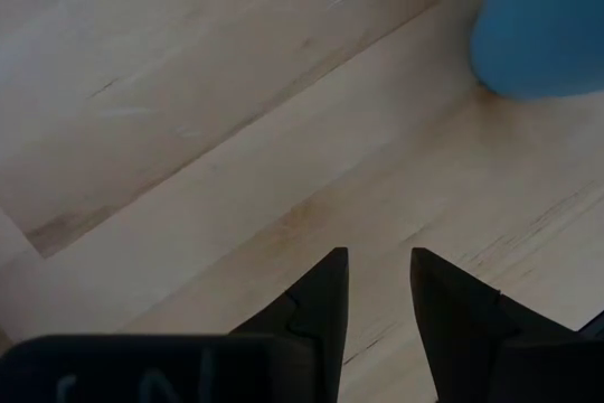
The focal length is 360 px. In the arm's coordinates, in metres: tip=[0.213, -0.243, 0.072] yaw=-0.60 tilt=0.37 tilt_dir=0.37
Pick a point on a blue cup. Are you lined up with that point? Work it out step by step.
Blue cup: at (557, 48)
Where the gripper would land: (335, 235)
Error right in the picture ~ 0.065 m
Error up in the picture ~ 0.073 m
Picture right, in the arm's axes = (cos(yaw), sin(yaw)) = (cos(-0.60), sin(-0.60)) = (0.825, -0.565)
Picture up, in the arm's axes = (-sin(yaw), cos(yaw)) = (0.565, 0.825)
Move = error right * picture right + error up * picture up = 0.065 * (0.825, -0.565) + 0.073 * (0.565, 0.825) = (0.095, 0.023) m
New position = tip + move = (0.213, -0.243) + (0.095, 0.023) = (0.308, -0.220) m
Length of the move = sqrt(0.095**2 + 0.023**2) = 0.098 m
Lined up (within 0.02 m)? 0.098 >= 0.02, so no
